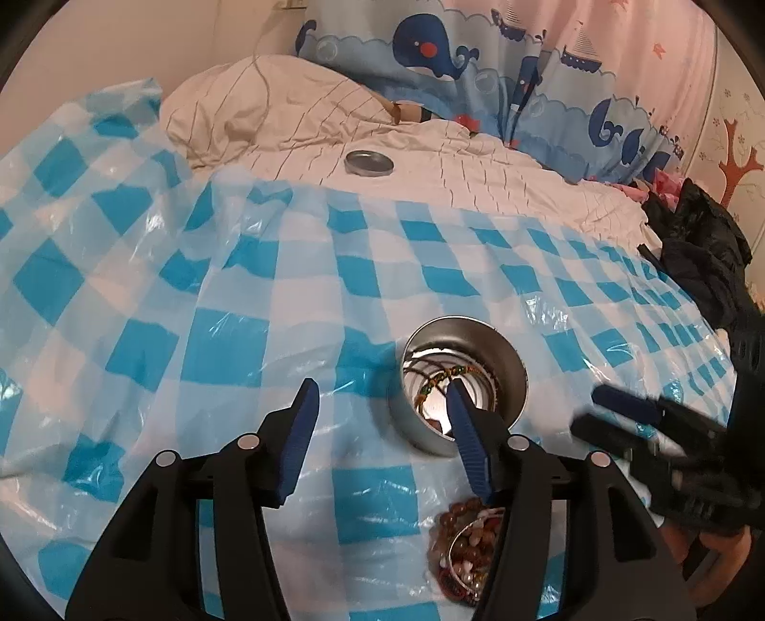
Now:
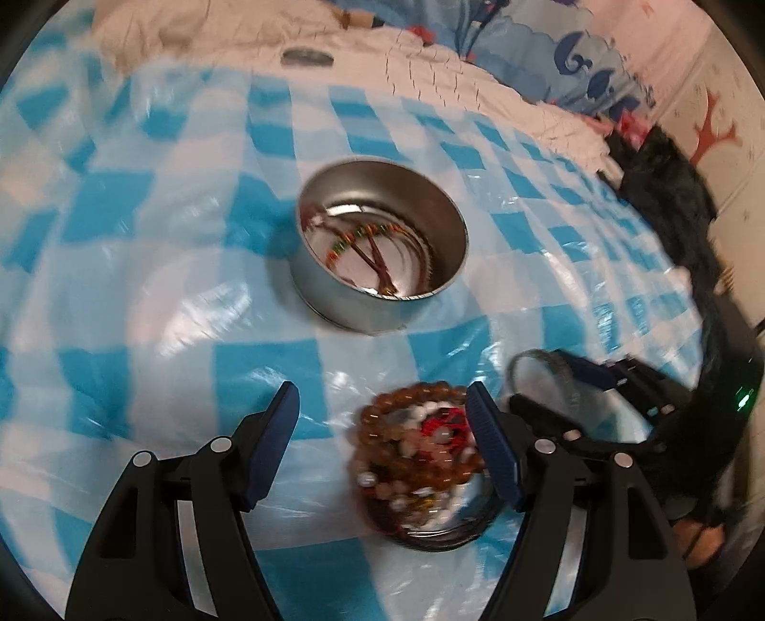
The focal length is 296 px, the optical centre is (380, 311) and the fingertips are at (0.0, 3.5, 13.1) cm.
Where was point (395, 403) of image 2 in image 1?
[466, 509]
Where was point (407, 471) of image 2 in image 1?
[475, 556]
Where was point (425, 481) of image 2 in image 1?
[486, 562]
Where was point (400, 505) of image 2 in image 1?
[467, 578]
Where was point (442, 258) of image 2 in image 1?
[505, 390]
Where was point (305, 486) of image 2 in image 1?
[399, 567]
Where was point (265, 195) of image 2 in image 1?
[364, 344]
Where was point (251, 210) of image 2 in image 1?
[354, 359]
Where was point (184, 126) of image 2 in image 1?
[277, 259]
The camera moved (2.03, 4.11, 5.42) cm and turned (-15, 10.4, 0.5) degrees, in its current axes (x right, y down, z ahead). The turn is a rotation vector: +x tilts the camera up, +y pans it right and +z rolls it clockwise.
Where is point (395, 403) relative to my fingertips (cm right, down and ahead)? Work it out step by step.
Same point in image 1: (466, 509)
Lens distortion: too large to triangulate
Estimated depth ~ 15.1 cm
Right of the camera ~ 0.8 cm
Down from the camera ~ 4.9 cm
From the fingertips = (right, down, depth) - fingertips = (0.8, 4.9, 15.1) - (0.0, 3.5, 13.1) = (0.8, 1.4, 2.0) cm
Between the fingers? no
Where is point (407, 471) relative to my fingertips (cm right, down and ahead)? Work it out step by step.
Same point in image 1: (475, 556)
Lens distortion: too large to triangulate
Estimated depth ~ 12.2 cm
Right of the camera ~ 1.3 cm
Down from the camera ~ 7.4 cm
From the fingertips = (right, down, depth) - fingertips = (1.3, 7.4, 12.2) - (0.0, 3.5, 13.1) = (1.3, 3.9, -0.9) cm
Between the fingers? no
